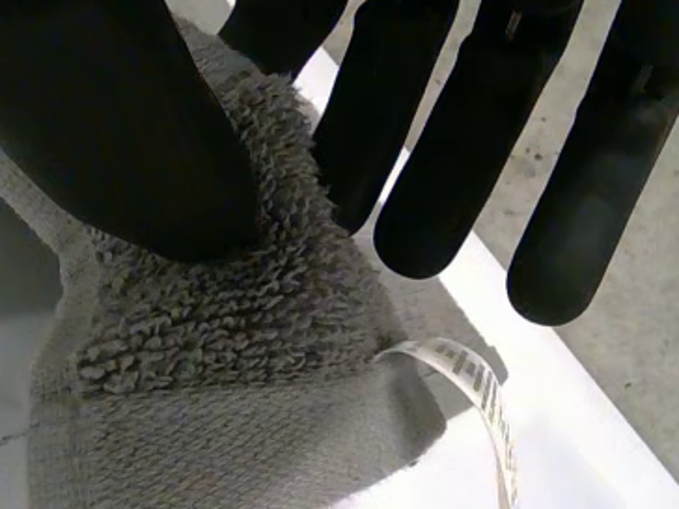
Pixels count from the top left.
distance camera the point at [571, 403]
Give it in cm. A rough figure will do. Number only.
49
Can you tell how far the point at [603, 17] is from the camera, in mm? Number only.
571
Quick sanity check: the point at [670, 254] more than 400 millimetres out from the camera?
yes
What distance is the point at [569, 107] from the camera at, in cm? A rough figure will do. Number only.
59
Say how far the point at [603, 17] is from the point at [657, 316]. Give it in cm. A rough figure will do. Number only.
23
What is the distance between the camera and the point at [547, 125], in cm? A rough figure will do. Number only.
60
